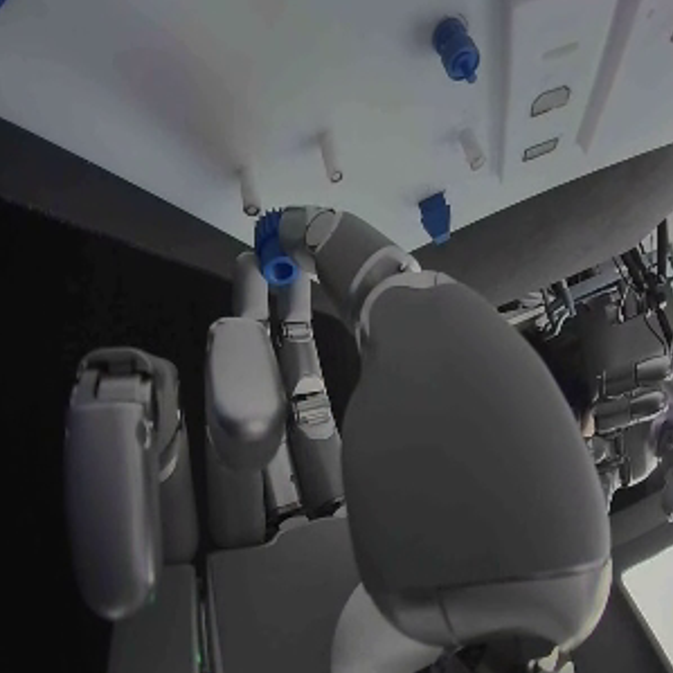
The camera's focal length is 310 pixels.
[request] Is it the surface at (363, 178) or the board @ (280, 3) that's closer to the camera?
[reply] the board @ (280, 3)
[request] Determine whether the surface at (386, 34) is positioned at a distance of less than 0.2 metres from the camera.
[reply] yes
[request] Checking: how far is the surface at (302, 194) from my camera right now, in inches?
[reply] 6.1 inches
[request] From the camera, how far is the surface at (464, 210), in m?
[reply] 0.209 metres
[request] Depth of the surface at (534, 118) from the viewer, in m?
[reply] 0.120 metres
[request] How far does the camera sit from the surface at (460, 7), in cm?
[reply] 7.8 centimetres
